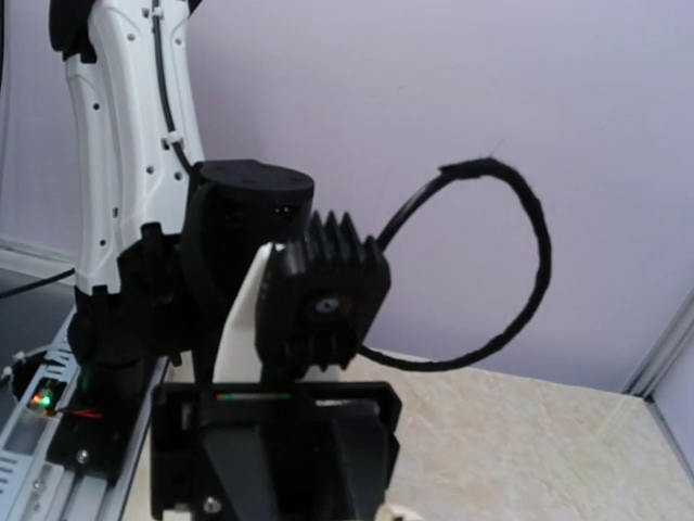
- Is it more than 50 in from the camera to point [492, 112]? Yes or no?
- No.
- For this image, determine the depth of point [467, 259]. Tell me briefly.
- Point [467, 259] lies at roughly 73.1 cm from the camera.
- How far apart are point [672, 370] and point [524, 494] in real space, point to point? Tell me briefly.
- Taking depth into account, point [672, 370] and point [524, 494] are 41.7 cm apart.
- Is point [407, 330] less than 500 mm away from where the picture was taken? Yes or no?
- No.
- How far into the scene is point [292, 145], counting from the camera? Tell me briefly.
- Point [292, 145] has a depth from the camera of 64.2 cm.
